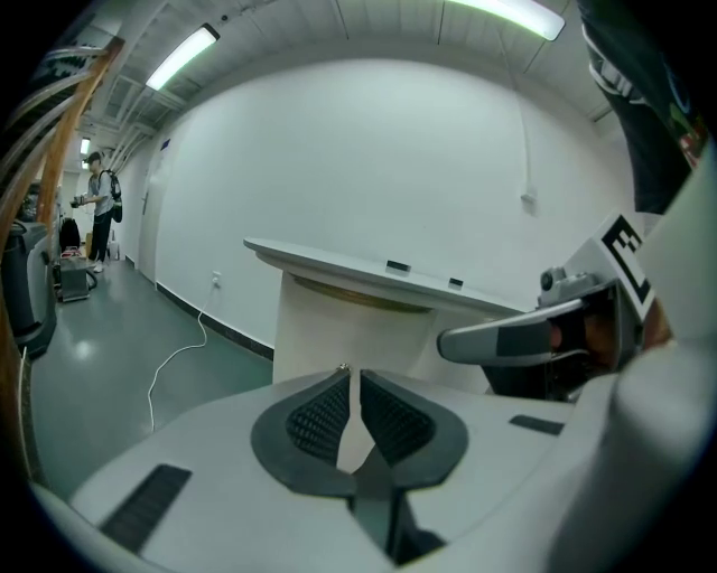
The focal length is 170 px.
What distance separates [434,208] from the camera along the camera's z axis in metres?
0.73

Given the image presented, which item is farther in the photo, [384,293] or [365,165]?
[365,165]

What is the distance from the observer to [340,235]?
83.2 centimetres

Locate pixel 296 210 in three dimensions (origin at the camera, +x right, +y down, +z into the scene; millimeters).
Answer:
(-333, -414, 858)

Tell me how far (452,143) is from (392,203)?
476 millimetres

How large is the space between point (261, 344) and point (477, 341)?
122.5cm

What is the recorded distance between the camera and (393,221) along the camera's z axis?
2.537 feet

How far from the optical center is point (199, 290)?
1.10m

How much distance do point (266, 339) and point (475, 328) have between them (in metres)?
1.19

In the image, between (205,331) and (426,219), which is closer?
(426,219)

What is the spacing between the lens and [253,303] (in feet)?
3.26

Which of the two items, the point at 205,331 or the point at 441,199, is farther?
the point at 205,331

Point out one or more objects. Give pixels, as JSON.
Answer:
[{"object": "person", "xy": [103, 206]}]

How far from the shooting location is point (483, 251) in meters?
0.71

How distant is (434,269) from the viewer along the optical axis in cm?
77.1

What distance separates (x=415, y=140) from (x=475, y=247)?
0.63m

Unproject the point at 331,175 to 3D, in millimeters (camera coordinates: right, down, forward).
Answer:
(-136, -587, 795)

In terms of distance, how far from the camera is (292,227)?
87.5 cm
